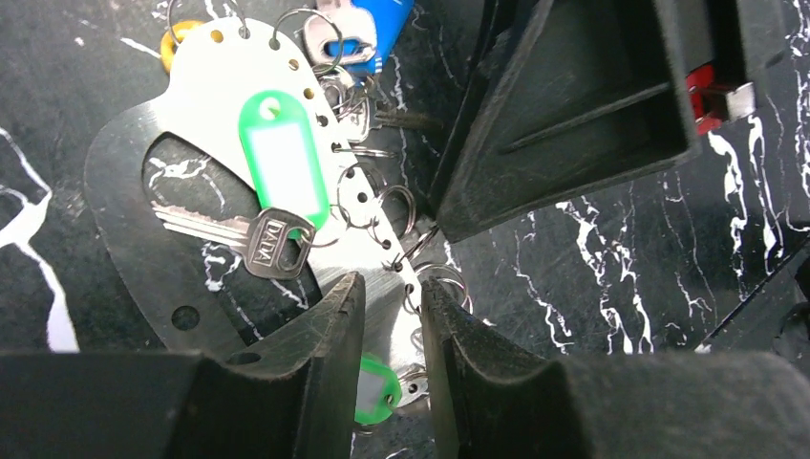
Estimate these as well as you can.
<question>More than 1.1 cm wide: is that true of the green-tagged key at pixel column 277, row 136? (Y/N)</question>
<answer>Y</answer>
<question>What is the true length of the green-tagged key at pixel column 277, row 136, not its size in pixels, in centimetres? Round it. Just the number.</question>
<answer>4</answer>
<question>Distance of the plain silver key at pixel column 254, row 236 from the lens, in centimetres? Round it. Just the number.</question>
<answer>13</answer>
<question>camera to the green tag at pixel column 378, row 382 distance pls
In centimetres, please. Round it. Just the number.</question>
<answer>15</answer>
